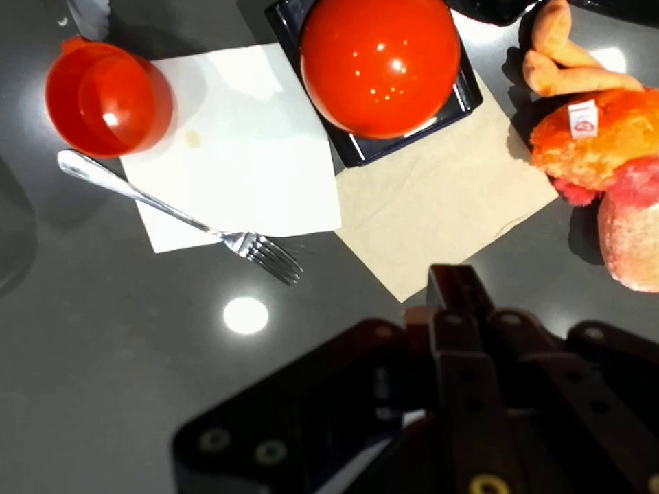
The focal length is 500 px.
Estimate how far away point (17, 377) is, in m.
0.49
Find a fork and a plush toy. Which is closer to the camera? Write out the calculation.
Fork: at (246, 244), depth: about 42.5 cm
Plush toy: at (622, 167), depth: about 33.6 cm
Comparison: 33.6 < 42.5
Closer to the camera: plush toy
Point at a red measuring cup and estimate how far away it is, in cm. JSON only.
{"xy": [106, 91], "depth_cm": 36.2}
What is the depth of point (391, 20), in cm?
25.4
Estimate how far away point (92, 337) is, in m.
0.47
